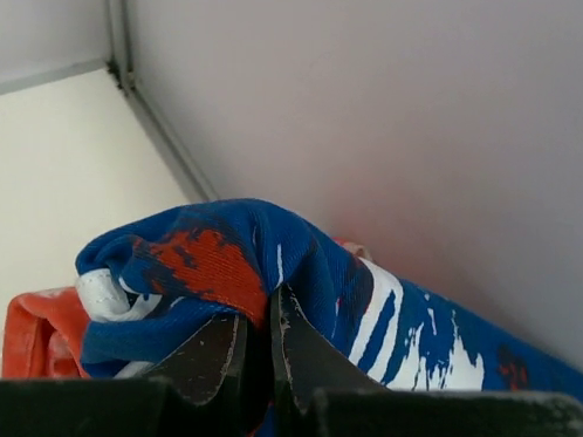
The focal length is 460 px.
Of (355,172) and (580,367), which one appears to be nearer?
(580,367)

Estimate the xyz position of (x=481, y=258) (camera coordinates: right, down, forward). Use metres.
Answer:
(0.104, 0.022, 0.254)

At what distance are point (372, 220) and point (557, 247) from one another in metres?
0.12

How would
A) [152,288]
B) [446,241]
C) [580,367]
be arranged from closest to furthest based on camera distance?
[152,288], [580,367], [446,241]

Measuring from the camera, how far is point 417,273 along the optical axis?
30.0 cm

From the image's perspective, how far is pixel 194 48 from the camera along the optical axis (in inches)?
17.24

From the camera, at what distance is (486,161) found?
0.23 m

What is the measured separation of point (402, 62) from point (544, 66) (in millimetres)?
75

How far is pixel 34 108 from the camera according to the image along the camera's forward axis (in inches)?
19.89

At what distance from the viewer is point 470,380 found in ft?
0.62

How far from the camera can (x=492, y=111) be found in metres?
0.22

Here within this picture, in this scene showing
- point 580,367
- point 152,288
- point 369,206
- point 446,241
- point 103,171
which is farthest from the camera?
point 103,171

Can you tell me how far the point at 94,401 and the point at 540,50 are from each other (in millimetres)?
214

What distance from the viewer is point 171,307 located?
0.384ft

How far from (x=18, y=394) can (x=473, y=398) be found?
0.110 ft

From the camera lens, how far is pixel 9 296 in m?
0.39

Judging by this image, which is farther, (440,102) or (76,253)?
(76,253)

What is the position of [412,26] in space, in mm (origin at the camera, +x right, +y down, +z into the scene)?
(61, -97, 236)

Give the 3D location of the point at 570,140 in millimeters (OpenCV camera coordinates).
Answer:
(116, -33, 195)

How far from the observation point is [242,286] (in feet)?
0.39

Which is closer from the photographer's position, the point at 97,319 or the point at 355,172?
the point at 97,319

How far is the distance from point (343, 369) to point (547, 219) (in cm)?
17.6

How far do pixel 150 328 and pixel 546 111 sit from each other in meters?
0.18
